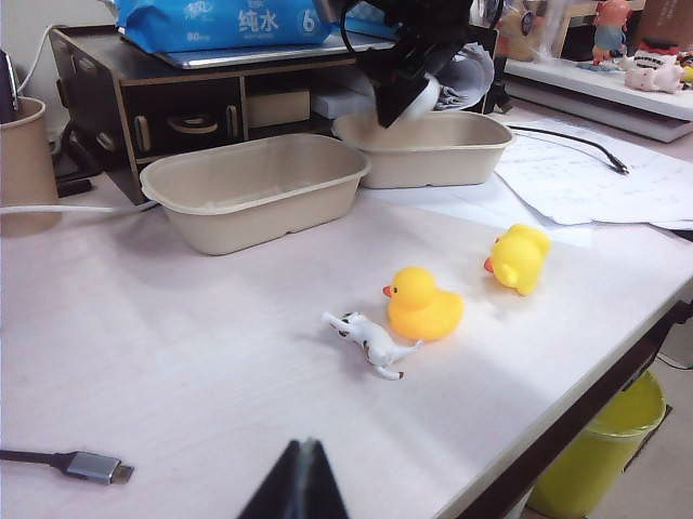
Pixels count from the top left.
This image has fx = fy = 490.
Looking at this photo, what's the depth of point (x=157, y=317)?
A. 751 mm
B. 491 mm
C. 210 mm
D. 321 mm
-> D.
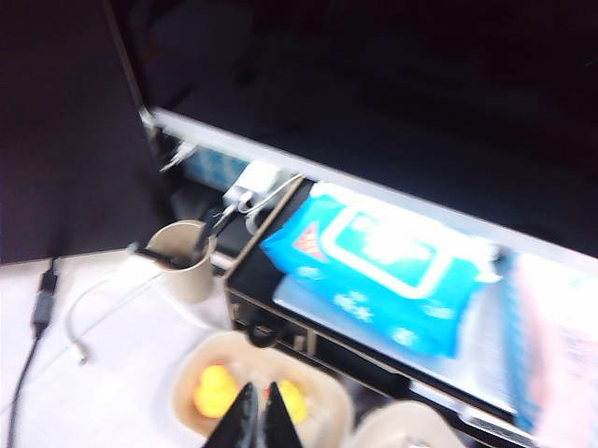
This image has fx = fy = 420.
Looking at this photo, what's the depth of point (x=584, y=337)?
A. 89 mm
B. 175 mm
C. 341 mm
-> C.
